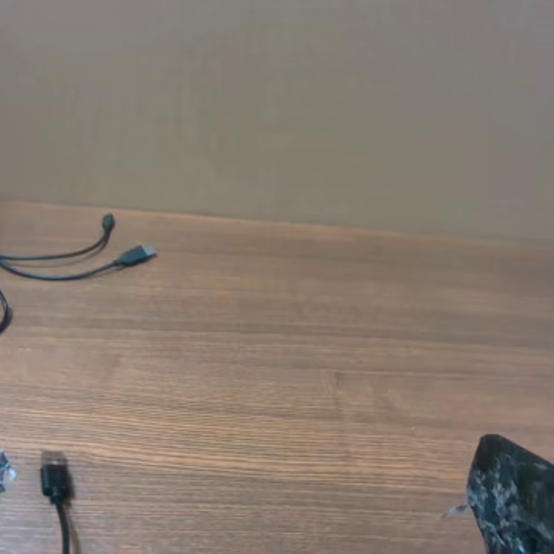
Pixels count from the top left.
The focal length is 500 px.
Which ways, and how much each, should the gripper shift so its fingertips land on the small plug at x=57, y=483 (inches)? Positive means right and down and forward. (-4.0, 6.0, 5.0)
